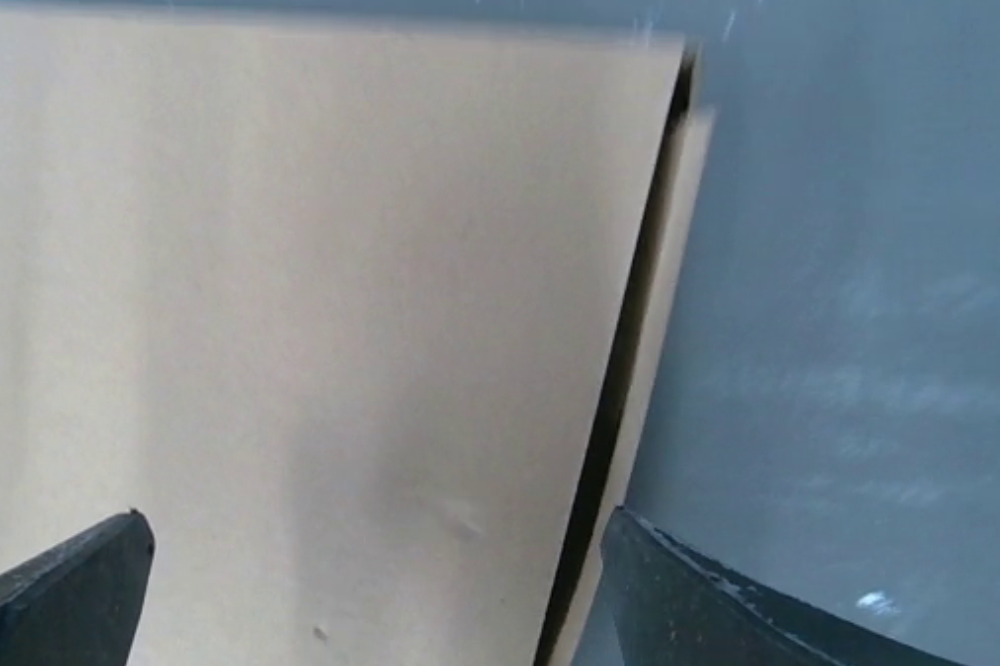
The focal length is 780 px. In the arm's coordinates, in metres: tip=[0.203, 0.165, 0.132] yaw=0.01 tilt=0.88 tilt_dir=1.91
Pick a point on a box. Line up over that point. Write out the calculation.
Box: at (297, 289)
Where the gripper would land: (426, 504)
Offset right in the image: about -0.034 m
Offset up in the image: about 0.051 m
Image right, in the arm's axes = (cos(yaw), sin(yaw)) = (cos(0.01), sin(0.01)) = (1.000, 0.010)
Image up, in the arm's axes = (-sin(yaw), cos(yaw)) = (-0.010, 1.000)
Move = offset right * image right + offset up * image up = -0.034 * (1.000, 0.010) + 0.051 * (-0.010, 1.000) = (-0.035, 0.051) m
Target = tip + move = (0.203, 0.165) + (-0.035, 0.051) = (0.168, 0.216) m
Distance to move = sqrt((-0.035)^2 + 0.051^2) = 0.062 m
Lined up before the move (within 0.02 m)? 0.062 >= 0.02, so no
